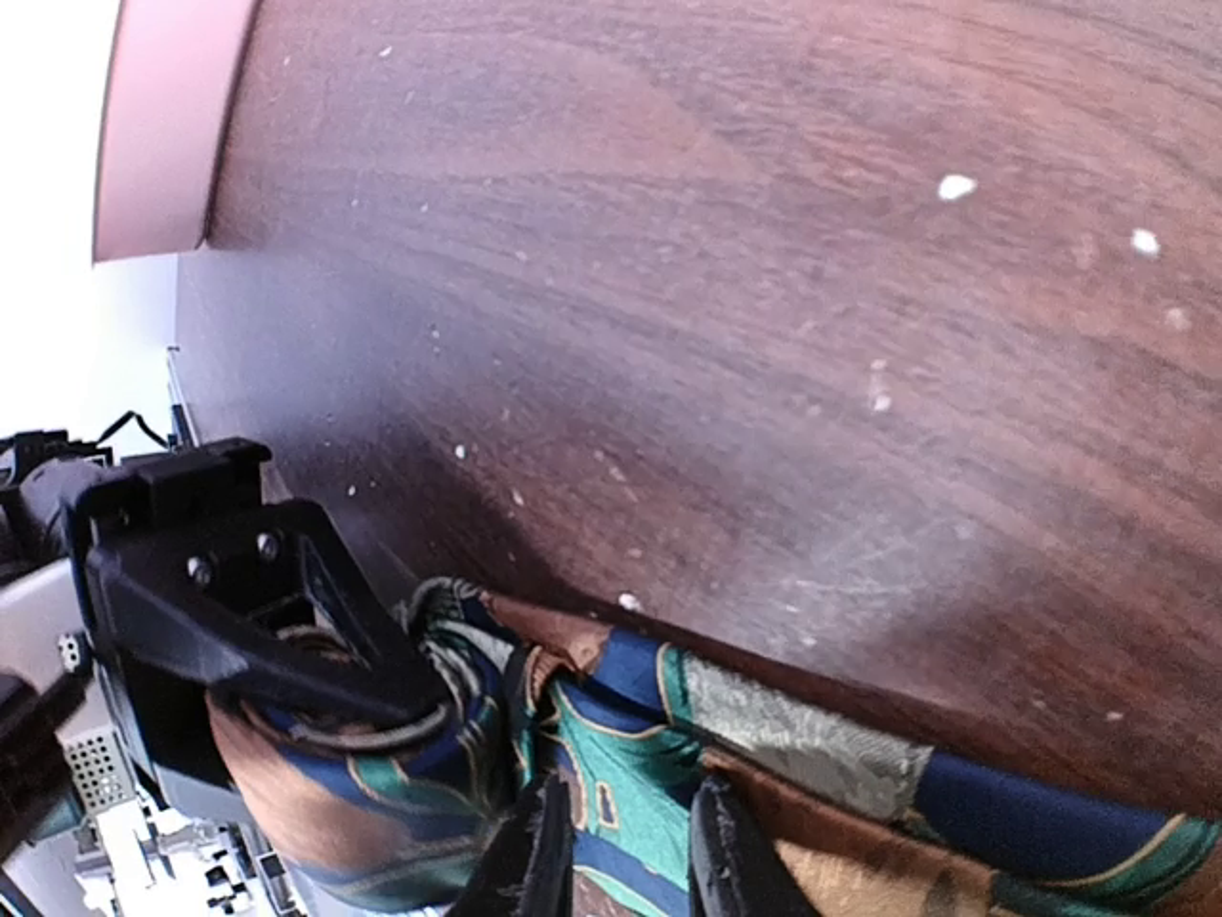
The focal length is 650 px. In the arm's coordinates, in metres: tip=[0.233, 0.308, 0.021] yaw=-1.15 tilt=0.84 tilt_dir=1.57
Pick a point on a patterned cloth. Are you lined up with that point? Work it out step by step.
Patterned cloth: at (888, 826)
Going straight down, the gripper lands at: (665, 781)
Error right in the picture ~ 0.038 m
Error up in the picture ~ 0.006 m (measured parallel to the ground, though from here the point appears below the landing spot)
Picture right, in the arm's axes = (cos(yaw), sin(yaw)) = (cos(-1.15), sin(-1.15)) = (0.408, -0.913)
Picture up, in the arm's axes = (-sin(yaw), cos(yaw)) = (0.913, 0.408)
Move = error right * picture right + error up * picture up = 0.038 * (0.408, -0.913) + 0.006 * (0.913, 0.408) = (0.021, -0.032) m
Goal = tip + move = (0.233, 0.308) + (0.021, -0.032) = (0.254, 0.276) m
Distance to move = sqrt(0.021**2 + (-0.032)**2) = 0.038 m
Lined up (within 0.02 m)? 0.038 >= 0.02, so no
